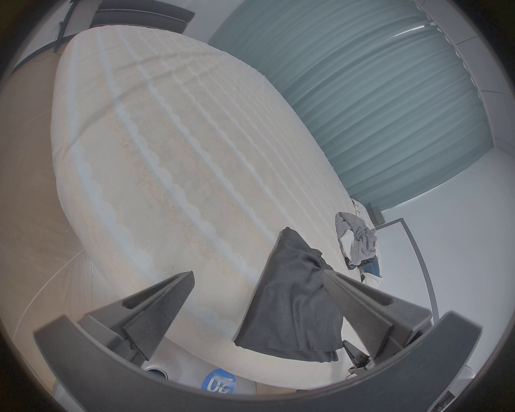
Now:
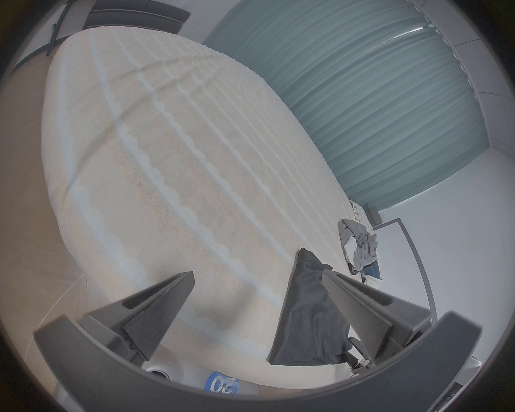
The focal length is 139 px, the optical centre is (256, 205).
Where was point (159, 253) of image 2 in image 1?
[131, 201]
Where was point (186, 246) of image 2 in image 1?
[156, 200]
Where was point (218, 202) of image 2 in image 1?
[196, 169]
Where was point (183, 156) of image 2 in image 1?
[169, 129]
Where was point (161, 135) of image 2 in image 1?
[151, 112]
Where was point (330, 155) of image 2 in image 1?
[332, 153]
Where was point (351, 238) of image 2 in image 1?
[348, 231]
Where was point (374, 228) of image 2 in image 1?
[376, 228]
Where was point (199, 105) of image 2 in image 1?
[191, 91]
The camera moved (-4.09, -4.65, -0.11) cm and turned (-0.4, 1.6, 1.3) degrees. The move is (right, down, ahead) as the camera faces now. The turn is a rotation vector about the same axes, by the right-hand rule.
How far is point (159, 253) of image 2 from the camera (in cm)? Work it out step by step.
In image 1: (131, 201)
Lens distortion: too large to triangulate
Depth by eye ≈ 11.0 cm
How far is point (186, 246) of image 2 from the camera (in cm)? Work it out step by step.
In image 1: (156, 200)
Lens distortion: too large to triangulate
Depth by eye ≈ 13.1 cm
